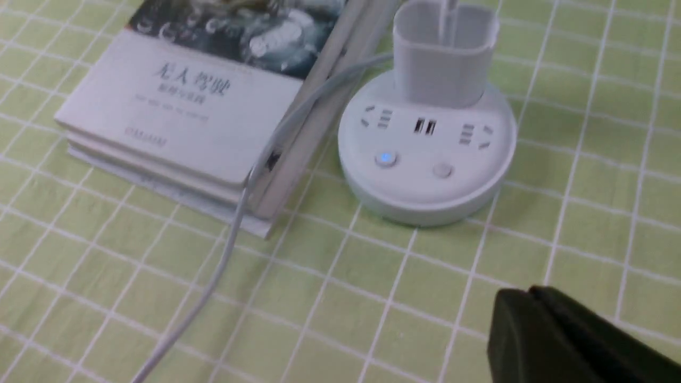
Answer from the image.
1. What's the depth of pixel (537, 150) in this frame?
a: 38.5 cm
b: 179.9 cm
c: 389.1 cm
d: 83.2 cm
a: 38.5 cm
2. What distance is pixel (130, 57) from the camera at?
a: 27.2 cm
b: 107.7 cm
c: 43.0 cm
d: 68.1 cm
c: 43.0 cm
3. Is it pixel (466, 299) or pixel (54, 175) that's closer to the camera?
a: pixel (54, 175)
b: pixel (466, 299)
b: pixel (466, 299)
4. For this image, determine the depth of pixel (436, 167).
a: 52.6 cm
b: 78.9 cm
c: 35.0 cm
c: 35.0 cm
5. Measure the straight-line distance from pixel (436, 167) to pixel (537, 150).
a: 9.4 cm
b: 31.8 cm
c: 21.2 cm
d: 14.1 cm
a: 9.4 cm
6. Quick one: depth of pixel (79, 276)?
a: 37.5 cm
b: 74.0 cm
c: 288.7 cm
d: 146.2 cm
a: 37.5 cm
